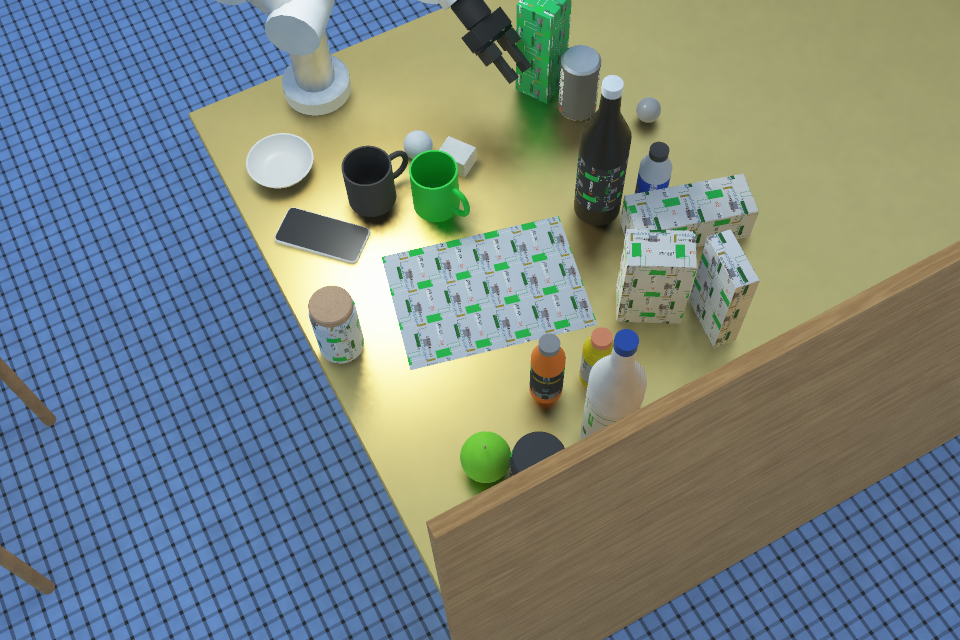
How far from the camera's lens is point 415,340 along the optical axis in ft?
5.39

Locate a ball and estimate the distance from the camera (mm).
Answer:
(648,109), 1801 mm

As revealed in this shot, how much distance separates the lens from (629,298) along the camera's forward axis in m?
1.59

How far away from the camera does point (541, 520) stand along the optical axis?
119.0 centimetres

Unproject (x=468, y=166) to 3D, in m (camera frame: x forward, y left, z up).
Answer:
(1.780, 0.019, 0.256)

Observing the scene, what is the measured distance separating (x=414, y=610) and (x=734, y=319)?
978 mm

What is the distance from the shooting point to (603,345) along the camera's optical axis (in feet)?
4.89

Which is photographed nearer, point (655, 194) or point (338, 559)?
point (655, 194)

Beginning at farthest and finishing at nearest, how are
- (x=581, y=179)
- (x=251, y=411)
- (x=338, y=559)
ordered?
(x=251, y=411) → (x=338, y=559) → (x=581, y=179)

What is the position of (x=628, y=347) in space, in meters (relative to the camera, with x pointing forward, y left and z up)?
(1.293, -0.180, -0.033)

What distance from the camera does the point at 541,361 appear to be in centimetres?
148.7

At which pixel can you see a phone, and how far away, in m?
(322,235), 1.730 m

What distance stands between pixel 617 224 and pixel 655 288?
0.701ft

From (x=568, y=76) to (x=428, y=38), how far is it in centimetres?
32.5

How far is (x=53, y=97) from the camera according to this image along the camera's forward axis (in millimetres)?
2820

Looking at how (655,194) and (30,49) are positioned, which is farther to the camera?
(30,49)

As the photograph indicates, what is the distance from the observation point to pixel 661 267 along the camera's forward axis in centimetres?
150.5

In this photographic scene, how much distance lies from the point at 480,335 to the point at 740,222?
0.45m

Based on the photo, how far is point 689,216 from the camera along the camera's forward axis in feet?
5.43
